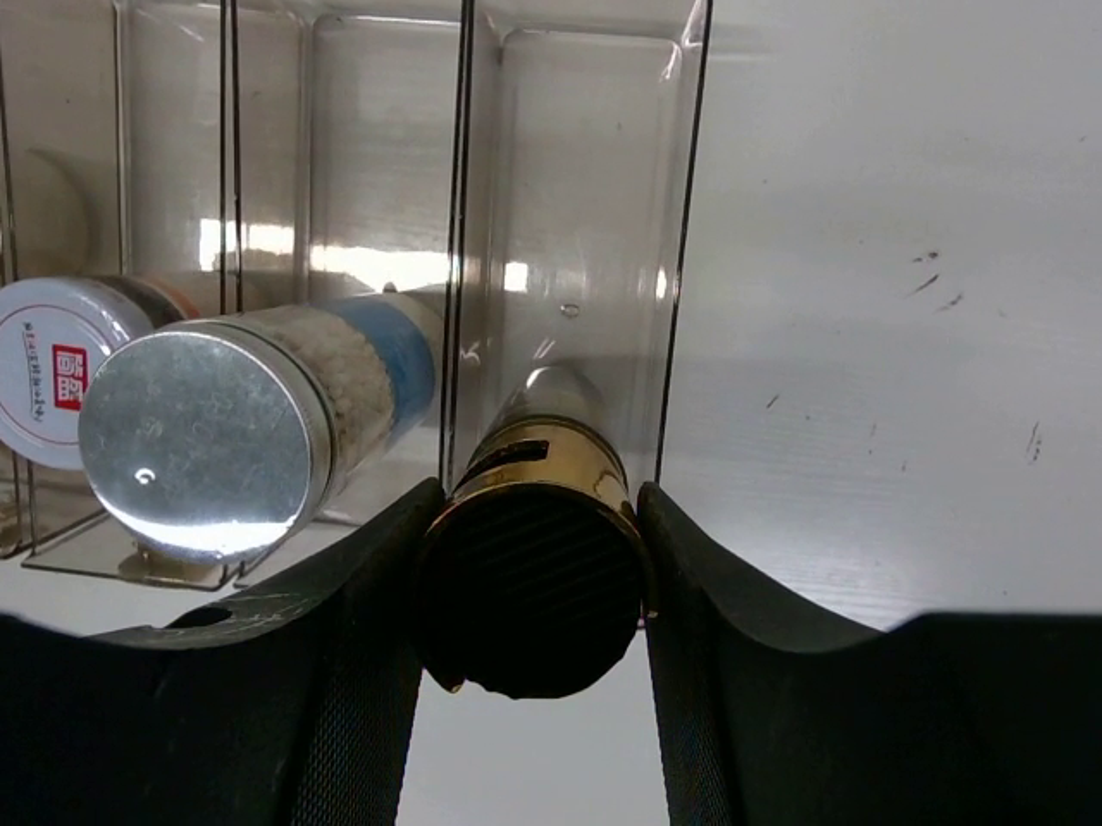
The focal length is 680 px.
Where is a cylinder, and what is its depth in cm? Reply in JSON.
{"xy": [266, 405], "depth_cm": 15.3}
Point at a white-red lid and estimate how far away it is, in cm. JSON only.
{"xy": [62, 326], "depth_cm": 20.6}
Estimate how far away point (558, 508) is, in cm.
11.3
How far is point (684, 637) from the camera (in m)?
0.090
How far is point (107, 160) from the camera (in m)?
0.290
